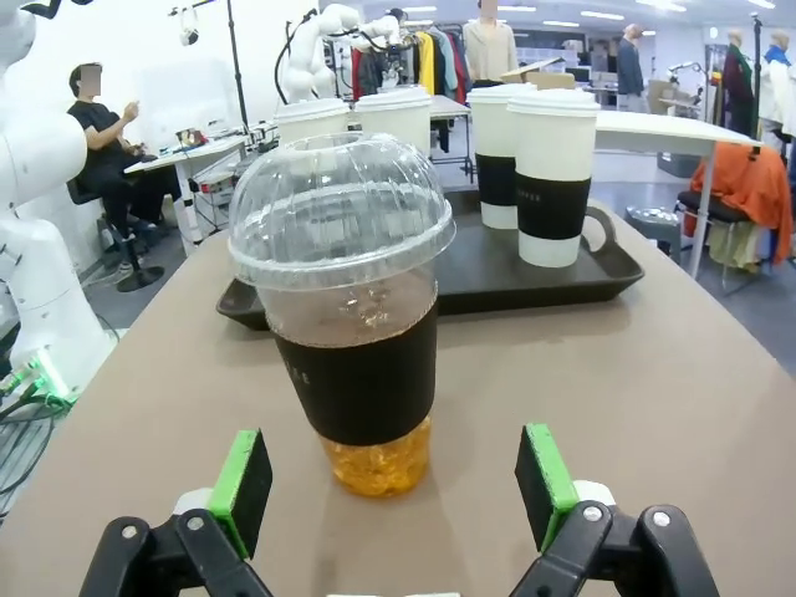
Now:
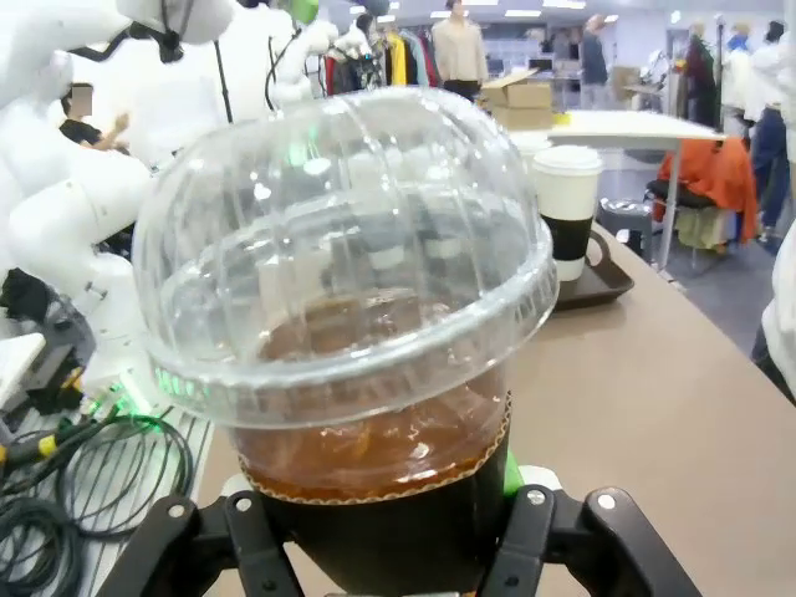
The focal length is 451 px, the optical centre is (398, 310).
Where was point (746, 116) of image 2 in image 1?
[784, 130]
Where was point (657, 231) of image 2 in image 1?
[687, 247]
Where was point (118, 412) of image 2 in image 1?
[36, 391]
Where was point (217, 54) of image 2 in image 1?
[231, 36]
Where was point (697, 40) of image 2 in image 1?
[734, 49]
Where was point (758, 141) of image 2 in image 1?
[793, 159]
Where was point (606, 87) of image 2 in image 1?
[641, 98]
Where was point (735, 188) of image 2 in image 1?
[771, 203]
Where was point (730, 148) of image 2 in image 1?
[767, 158]
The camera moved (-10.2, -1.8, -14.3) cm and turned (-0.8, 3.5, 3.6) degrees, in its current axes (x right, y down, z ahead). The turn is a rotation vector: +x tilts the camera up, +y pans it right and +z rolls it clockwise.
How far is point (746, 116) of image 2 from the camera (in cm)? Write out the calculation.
In image 1: (784, 130)
Lens distortion: too large to triangulate
Depth ≈ 259.2 cm
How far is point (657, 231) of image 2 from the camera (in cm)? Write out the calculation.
In image 1: (687, 247)
Lens distortion: too large to triangulate
Depth ≈ 254.5 cm
